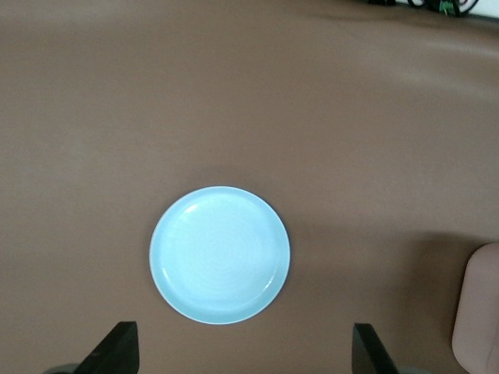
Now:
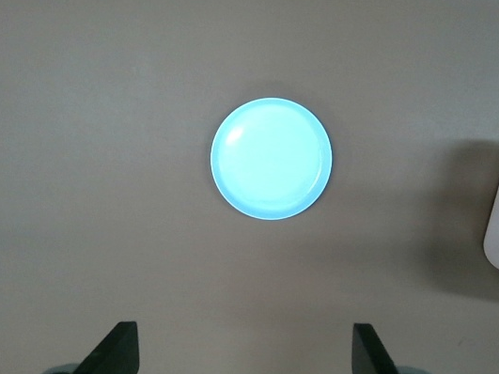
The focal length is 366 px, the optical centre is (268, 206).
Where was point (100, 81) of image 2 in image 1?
[19, 161]
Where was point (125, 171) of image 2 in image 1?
[44, 267]
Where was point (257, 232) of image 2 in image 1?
[203, 337]
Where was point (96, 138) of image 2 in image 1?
[9, 227]
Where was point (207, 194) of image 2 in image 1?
[144, 294]
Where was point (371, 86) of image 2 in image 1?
[330, 175]
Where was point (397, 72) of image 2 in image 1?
[356, 161]
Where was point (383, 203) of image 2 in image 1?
[346, 300]
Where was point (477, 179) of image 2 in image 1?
[442, 273]
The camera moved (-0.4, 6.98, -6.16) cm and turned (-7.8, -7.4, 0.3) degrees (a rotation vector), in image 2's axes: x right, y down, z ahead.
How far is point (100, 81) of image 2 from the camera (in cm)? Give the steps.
Same point in image 1: (19, 161)
Lens distortion: small
With the camera's turn undone = (19, 161) rotated by (7.8, 7.4, -0.3) degrees = (77, 116)
Parallax in y = 116 − 81 = 35 px
Pixels from centre = 116 − 206 = -90 px
Depth = (focal length × move down − pixels from centre × move ahead) / parallax = (366 × 6.98 − (-90) × (-6.16)) / 35 = (2554.68 − 554.4) / 35 = 2000.28 / 35 = 57.2 cm
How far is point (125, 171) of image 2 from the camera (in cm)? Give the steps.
Same point in image 1: (44, 267)
Lens distortion: small
With the camera's turn undone = (44, 267) rotated by (7.8, 7.4, -0.3) degrees = (107, 215)
Parallax in y = 215 − 171 = 44 px
Pixels from centre = 215 − 206 = 9 px
Depth = (focal length × move down − pixels from centre × move ahead) / parallax = (366 × 6.98 − 9 × (-6.16)) / 44 = (2554.68 − (-55.44)) / 44 = 2610.12 / 44 = 59.3 cm
